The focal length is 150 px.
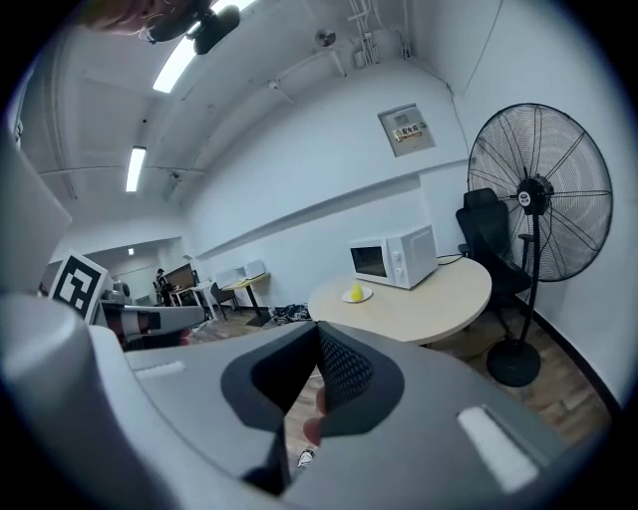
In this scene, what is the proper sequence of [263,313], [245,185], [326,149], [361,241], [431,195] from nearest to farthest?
[361,241]
[431,195]
[326,149]
[245,185]
[263,313]

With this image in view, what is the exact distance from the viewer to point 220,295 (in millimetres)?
2491

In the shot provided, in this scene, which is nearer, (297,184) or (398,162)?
(398,162)

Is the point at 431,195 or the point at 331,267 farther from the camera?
the point at 331,267

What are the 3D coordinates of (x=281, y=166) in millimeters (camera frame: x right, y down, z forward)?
(-510, -1128, 1859)

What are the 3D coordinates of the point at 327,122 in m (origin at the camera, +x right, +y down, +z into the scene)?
(0.101, -1.553, 1.498)

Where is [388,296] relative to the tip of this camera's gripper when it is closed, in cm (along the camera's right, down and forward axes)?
(32.2, 16.0, 52.7)

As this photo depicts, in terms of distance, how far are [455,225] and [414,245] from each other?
45.64 inches

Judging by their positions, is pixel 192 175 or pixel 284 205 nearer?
pixel 284 205

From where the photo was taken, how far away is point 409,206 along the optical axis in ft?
4.860

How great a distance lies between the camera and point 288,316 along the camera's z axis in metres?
1.968

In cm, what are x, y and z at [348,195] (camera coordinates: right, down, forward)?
(35.4, -65.5, 174.2)

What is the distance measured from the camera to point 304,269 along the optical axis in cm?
215.7

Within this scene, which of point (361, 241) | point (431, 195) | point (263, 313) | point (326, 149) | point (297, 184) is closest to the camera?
point (361, 241)

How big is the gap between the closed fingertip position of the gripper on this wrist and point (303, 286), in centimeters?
217.4

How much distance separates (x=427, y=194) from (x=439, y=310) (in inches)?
54.53

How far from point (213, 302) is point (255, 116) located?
3.929 meters

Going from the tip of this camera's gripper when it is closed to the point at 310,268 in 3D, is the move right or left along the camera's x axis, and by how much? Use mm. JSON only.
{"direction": "left", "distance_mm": 116}

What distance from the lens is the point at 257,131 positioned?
1.918 meters

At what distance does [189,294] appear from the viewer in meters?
3.069

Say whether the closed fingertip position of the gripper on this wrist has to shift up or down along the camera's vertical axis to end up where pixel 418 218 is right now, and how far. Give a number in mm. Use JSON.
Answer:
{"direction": "up", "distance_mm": 395}

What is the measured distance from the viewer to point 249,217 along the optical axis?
7.352 ft

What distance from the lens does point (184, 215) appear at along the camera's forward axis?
3.307 metres

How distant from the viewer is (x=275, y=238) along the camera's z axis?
227.7cm

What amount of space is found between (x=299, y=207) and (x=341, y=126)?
111.6 centimetres

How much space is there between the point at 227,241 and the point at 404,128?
3.180 metres

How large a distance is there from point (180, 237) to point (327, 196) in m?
4.334
